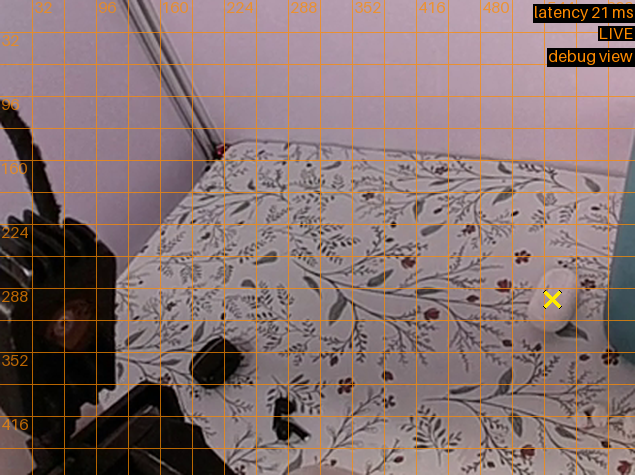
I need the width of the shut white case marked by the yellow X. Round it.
4 centimeters
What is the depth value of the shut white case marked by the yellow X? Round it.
46 centimeters
